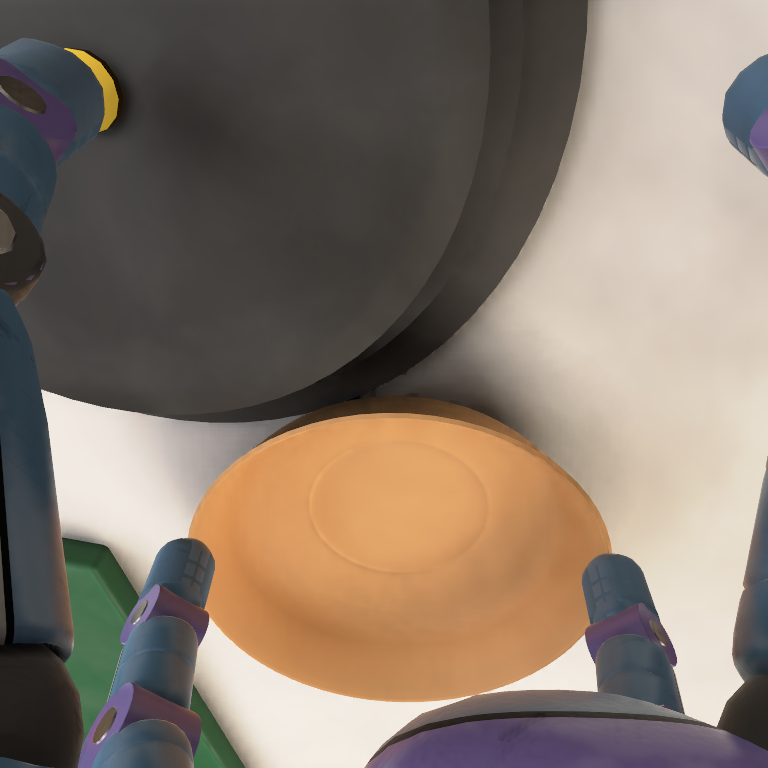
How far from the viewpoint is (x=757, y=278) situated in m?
0.229

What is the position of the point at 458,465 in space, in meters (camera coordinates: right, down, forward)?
(0.035, 0.039, 0.277)

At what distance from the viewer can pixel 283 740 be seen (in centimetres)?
43.2

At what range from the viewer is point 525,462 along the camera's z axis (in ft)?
0.855

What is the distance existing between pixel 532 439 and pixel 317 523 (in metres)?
0.117

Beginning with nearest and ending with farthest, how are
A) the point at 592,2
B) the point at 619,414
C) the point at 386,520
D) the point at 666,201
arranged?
the point at 592,2
the point at 666,201
the point at 619,414
the point at 386,520

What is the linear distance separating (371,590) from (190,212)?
228 mm

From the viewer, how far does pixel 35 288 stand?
7.26 inches

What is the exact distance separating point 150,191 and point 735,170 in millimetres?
198

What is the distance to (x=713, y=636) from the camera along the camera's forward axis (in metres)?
0.346

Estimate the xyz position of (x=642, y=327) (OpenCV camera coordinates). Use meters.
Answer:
(0.108, -0.023, 0.242)

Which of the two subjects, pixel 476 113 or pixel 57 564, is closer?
pixel 57 564

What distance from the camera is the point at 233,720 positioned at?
0.420 m

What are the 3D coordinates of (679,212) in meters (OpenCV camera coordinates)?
(0.110, -0.064, 0.217)

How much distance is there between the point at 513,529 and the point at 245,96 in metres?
0.226

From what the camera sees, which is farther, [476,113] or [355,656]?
[355,656]

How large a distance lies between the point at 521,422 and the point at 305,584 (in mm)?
146

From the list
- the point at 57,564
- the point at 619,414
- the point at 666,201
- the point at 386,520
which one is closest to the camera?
the point at 57,564

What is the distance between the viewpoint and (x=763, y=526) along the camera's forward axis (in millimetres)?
61

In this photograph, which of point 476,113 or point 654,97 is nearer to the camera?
point 476,113

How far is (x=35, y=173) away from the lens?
0.095 m

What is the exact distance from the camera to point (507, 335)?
247 mm

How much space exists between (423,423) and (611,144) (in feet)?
0.428
